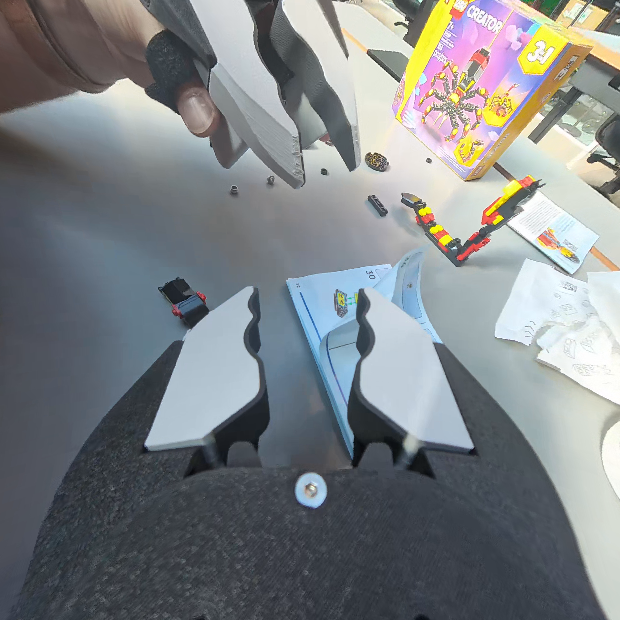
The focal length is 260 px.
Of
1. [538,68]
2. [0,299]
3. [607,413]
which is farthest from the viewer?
[538,68]

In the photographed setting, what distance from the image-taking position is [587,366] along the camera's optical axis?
0.215 metres

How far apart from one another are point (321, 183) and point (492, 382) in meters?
0.252

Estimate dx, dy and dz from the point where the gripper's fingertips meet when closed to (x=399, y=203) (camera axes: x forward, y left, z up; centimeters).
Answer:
(15.6, -10.3, 11.2)

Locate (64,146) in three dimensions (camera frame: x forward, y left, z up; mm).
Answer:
(235, 221, 147)

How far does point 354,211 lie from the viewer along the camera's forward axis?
0.276 meters

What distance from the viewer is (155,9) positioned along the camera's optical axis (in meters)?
0.104

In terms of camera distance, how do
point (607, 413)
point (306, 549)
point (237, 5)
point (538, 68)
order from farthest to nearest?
point (538, 68)
point (607, 413)
point (237, 5)
point (306, 549)

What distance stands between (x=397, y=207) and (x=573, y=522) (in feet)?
0.960

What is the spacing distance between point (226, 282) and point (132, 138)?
194 millimetres

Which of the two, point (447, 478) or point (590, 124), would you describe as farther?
point (590, 124)

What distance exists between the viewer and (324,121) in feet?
0.491

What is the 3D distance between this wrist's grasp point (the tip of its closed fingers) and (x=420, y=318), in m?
0.113

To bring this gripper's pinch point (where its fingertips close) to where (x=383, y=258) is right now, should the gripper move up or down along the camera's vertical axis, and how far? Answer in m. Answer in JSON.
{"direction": "up", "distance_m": 0.039}

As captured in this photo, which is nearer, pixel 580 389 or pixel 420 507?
pixel 420 507

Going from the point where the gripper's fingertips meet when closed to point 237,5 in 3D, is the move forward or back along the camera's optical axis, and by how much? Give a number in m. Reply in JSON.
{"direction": "back", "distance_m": 0.030}

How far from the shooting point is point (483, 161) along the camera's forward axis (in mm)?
334

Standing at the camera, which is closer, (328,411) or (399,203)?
(328,411)

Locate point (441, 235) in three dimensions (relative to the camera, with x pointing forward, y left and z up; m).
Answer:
(0.273, -0.138, 0.078)

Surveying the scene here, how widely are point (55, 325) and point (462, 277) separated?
13.00 inches

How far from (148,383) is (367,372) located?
0.064m

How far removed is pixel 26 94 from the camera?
18.7 centimetres

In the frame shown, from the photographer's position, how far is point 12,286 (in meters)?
0.168

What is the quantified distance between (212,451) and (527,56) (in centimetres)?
43.1

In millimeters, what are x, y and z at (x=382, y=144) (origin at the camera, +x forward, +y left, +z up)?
(359, -100, 228)

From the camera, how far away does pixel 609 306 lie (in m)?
0.215

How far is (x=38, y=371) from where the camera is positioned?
14.9 centimetres
